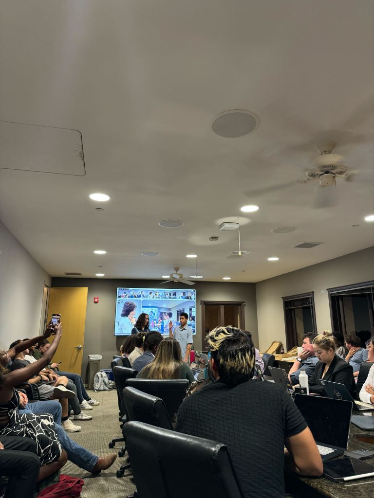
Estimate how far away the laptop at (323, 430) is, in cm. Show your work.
Opposite edges: (323, 396), (323, 460)
Real span ≈ 29.5 cm
Span in the image = 460 - 396 = 64 px
Focal length ≈ 350 px
Depth = focal length * real span / span in the image = 350 * 29.5 / 64 = 161.3 cm
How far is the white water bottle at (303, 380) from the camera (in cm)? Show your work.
Opposite edges: (304, 370), (306, 394)
Real span ≈ 17.5 cm
Span in the image = sqrt((306 - 304)^2 + (394 - 370)^2) = 24 px
Depth = focal length * real span / span in the image = 350 * 17.5 / 24 = 255.2 cm
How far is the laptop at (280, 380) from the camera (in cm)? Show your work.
Opposite edges: (269, 366), (291, 394)
Real span ≈ 31.0 cm
Span in the image = sqrt((291 - 269)^2 + (394 - 366)^2) = 36 px
Depth = focal length * real span / span in the image = 350 * 31.0 / 36 = 301.4 cm
